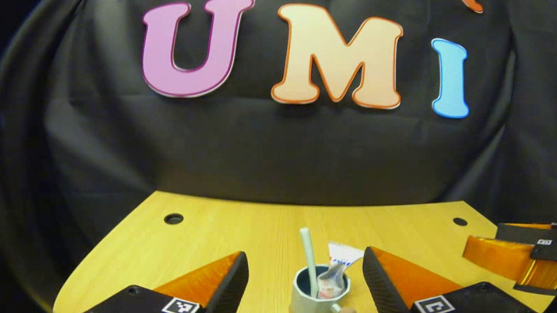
Query: Find the depth of the spot at pixel <319, 245>. Answer in mm. Roughly is fine.
Result: About 487 mm.
Query: Checking: how far is the spot at pixel <155, 165> from my camera right now in mm? Roughly is fine.
Result: About 607 mm.
Query: distance camera the spot at pixel <360, 156>
Answer in mm. Roughly is fine.
Result: About 603 mm.
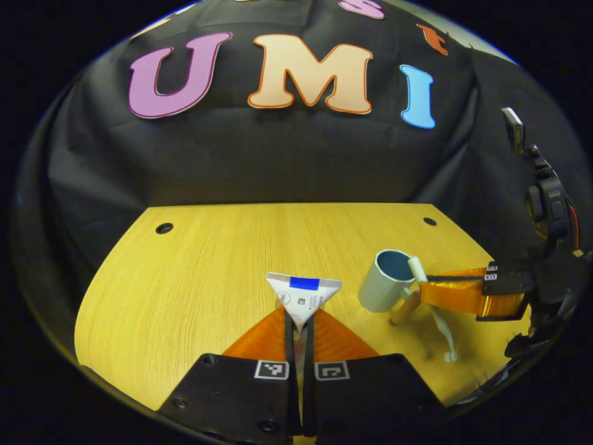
Query: Find the depth of the spot at pixel <252, 148>. Answer in mm. Roughly is fine.
Result: About 507 mm.
Query: Checking: how far is the spot at pixel <209, 204> from my camera right now in mm? Roughly is fine.
Result: About 615 mm.
Query: distance camera the spot at pixel <167, 175>
Answer in mm. Roughly is fine.
Result: About 493 mm.
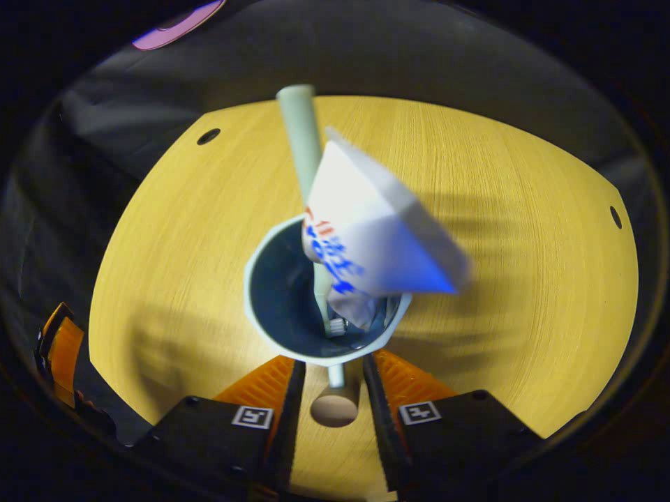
Query: Find the depth of the spot at pixel <382, 118>. Answer in mm. Roughly is fine.
Result: About 286 mm.
Query: Checking: how far is the spot at pixel <477, 189> from my camera right now in mm? Roughly is fine.
Result: About 217 mm.
Query: distance camera the spot at pixel <235, 183>
Answer in mm. Roughly is fine.
Result: About 276 mm.
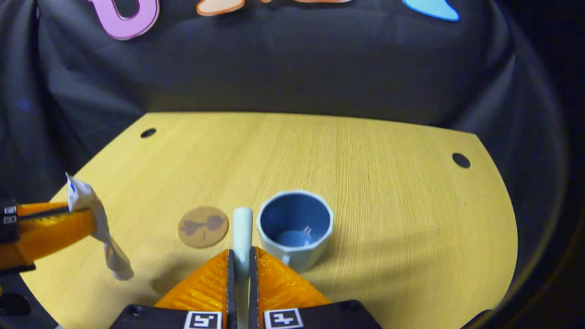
Query: Find the depth of the spot at pixel <315, 162>. Answer in mm. Roughly is fine.
Result: About 418 mm.
Query: Checking: how far is the spot at pixel <323, 287> from my camera right now in mm? Roughly is fine.
Result: About 228 mm.
Query: distance camera the spot at pixel <425, 132>
Answer in mm. Roughly is fine.
Result: About 492 mm.
